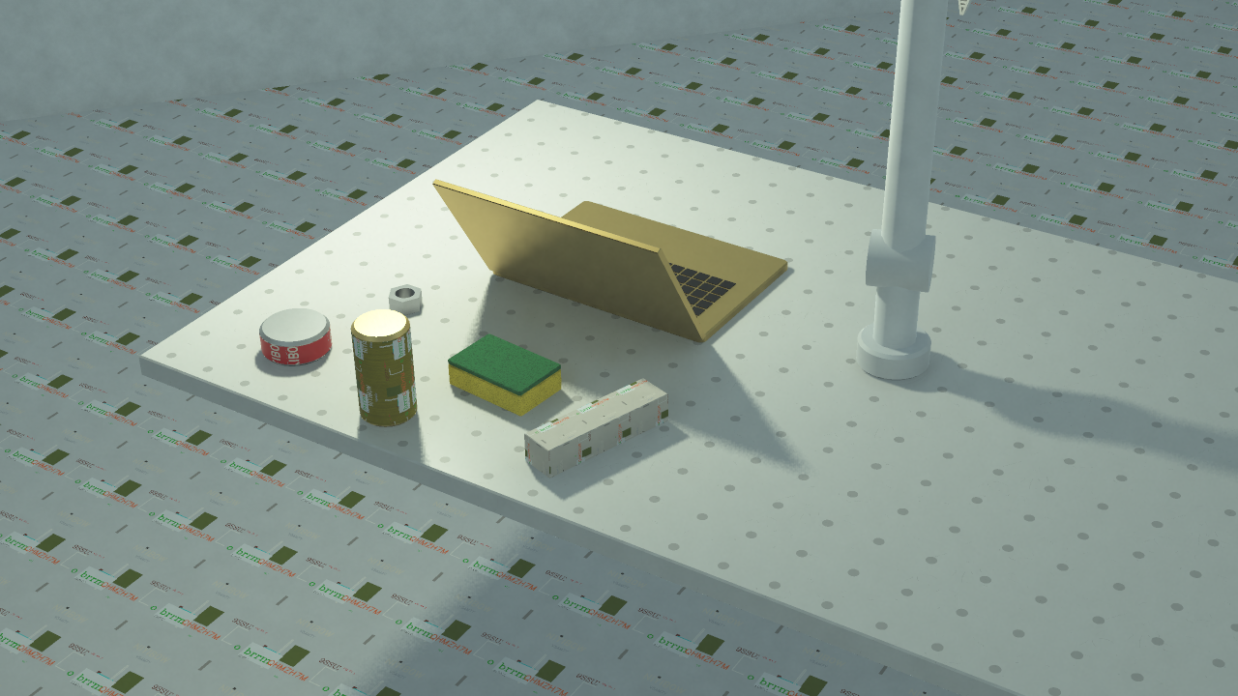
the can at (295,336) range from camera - 2.19 m
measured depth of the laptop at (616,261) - 2.14 m
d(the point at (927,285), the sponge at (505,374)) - 0.49 m
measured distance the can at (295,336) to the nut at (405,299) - 0.16 m
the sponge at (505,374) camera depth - 2.11 m
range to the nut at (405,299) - 2.29 m
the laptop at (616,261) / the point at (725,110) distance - 2.73 m
